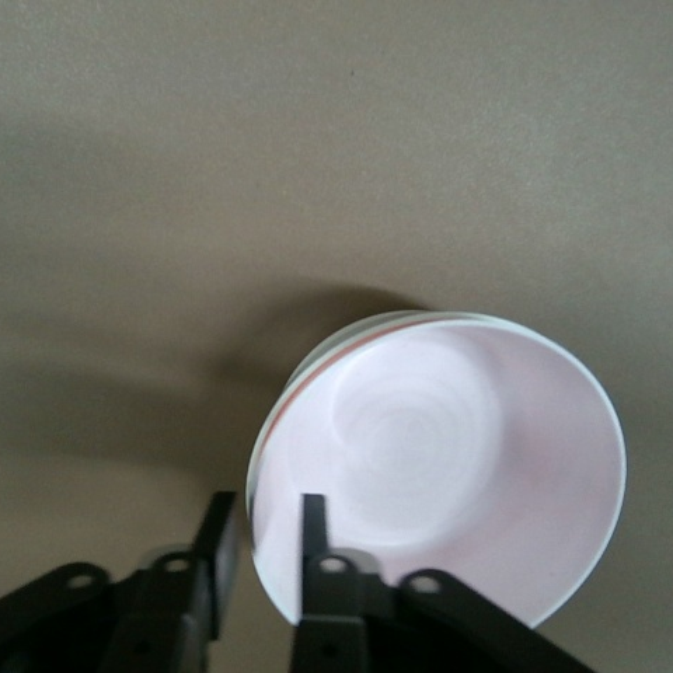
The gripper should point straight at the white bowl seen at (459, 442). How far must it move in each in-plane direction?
2.7 inches right, then 0.9 inches up

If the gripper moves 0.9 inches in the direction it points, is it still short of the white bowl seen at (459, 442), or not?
yep

